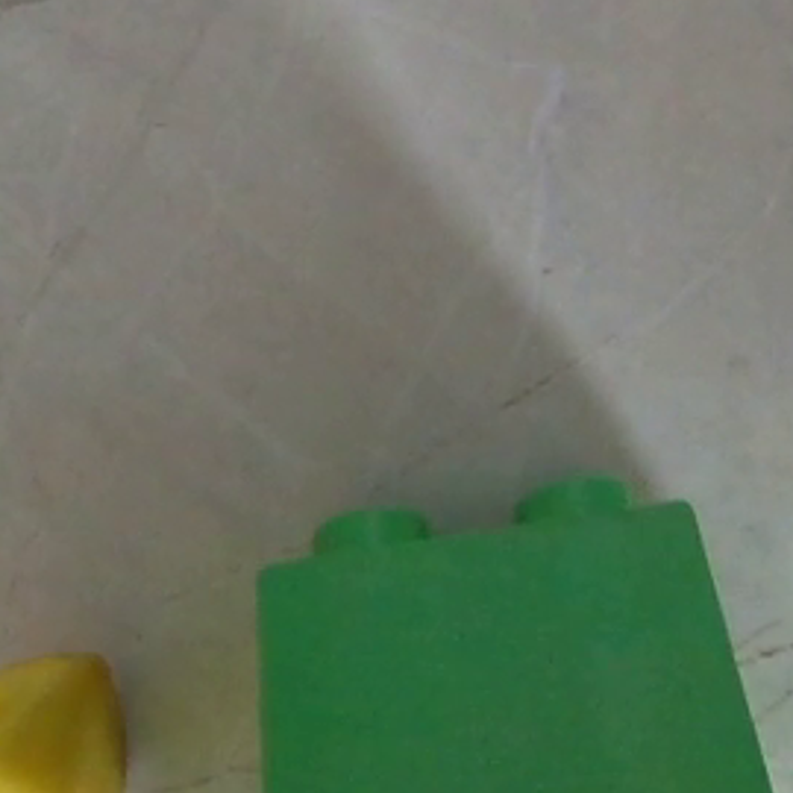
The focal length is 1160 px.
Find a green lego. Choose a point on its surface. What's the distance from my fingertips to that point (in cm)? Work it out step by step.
Where the fingertips would meet: at (483, 716), depth ~ 9.3 cm
Green lego: at (521, 791), depth ~ 7.2 cm
Forward = object depth - fingertip depth = 7.2 - 9.3 = -2.1 cm
Right of the fingertips ~ 0.2 cm
Down from the fingertips ~ -0.3 cm
Total distance = sqrt(forward**2 + right**2 + down**2) = sqrt((-2.1)**2 + 0.2**2 + (-0.3)**2) = 2.1 cm
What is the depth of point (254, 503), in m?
0.093
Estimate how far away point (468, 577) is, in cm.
8.1
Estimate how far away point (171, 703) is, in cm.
9.5
